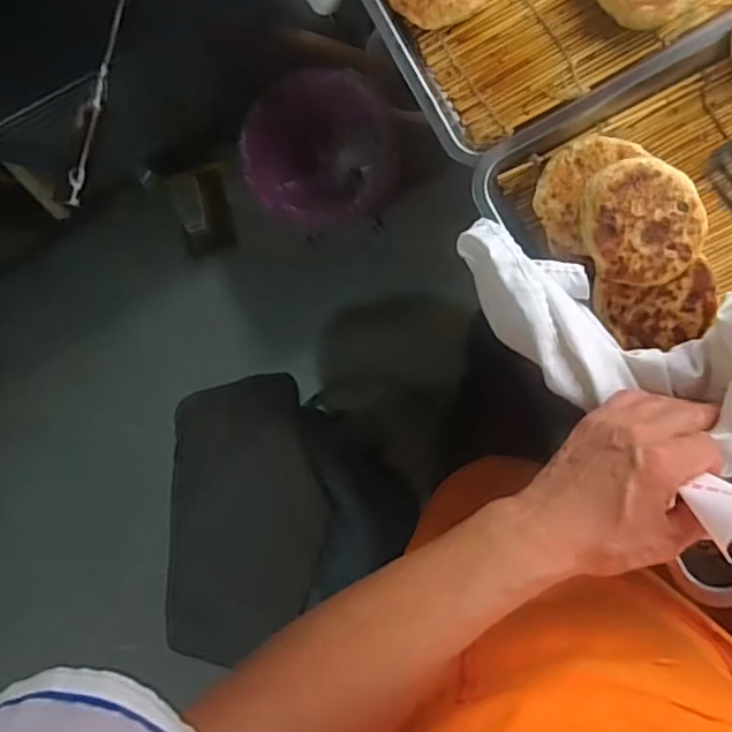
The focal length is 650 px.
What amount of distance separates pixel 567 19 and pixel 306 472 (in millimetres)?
637

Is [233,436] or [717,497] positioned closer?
[717,497]

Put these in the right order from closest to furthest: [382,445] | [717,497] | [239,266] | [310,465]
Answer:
[717,497], [310,465], [382,445], [239,266]

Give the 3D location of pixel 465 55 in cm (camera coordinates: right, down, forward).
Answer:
(8.5, -26.8, 51.7)

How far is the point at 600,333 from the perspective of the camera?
1.510 ft

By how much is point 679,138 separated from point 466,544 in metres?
0.356

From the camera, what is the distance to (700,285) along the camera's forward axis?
468 millimetres

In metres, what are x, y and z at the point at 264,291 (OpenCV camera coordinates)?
(-0.192, -0.159, 1.335)

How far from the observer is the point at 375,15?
0.510 meters

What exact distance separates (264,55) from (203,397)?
1.764 feet

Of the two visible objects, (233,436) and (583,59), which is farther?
(233,436)

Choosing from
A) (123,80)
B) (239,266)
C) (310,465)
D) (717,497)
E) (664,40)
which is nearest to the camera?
(717,497)

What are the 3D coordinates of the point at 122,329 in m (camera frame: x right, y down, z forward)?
(-0.475, -0.091, 1.423)

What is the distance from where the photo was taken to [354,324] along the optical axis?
4.193ft

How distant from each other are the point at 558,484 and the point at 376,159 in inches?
34.52

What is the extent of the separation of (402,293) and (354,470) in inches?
17.04

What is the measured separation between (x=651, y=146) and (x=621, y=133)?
28 mm

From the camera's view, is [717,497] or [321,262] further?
[321,262]

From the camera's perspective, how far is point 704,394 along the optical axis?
45.0cm

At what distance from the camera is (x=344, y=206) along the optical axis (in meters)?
1.192

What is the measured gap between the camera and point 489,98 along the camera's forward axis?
516 mm

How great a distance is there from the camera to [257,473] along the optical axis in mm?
958

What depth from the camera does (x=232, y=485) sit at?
0.973 m
